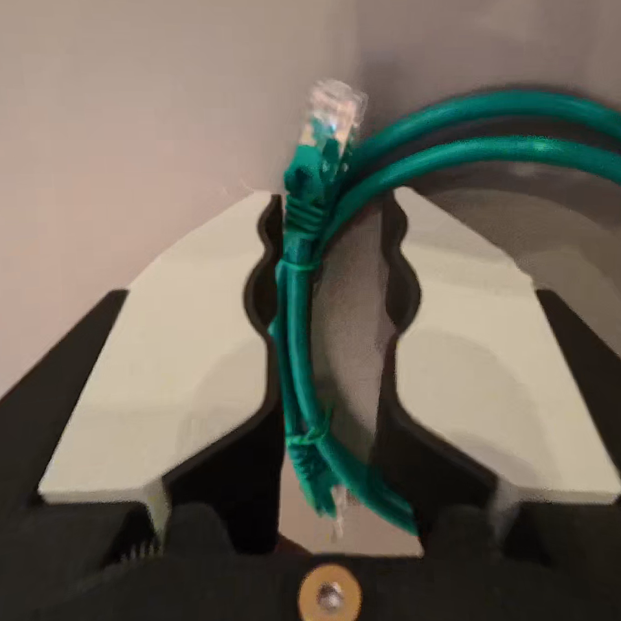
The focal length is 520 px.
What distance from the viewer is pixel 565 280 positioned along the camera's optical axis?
0.144 meters

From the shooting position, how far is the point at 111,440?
72 millimetres

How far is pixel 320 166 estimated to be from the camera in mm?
118

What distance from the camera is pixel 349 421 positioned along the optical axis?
0.591 ft

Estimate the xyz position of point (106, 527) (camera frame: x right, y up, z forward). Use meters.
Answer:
(-0.023, -0.023, 0.064)

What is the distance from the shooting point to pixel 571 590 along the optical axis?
0.053 metres

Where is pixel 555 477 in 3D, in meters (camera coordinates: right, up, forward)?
(0.030, -0.019, 0.066)

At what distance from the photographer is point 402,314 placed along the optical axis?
0.101 meters

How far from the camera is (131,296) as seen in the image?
93mm

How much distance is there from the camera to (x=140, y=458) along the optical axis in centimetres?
7.0

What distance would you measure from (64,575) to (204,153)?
0.110 metres

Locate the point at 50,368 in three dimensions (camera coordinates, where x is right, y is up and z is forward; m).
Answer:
(-0.038, -0.008, 0.081)

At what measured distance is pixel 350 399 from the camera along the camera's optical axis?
0.176m
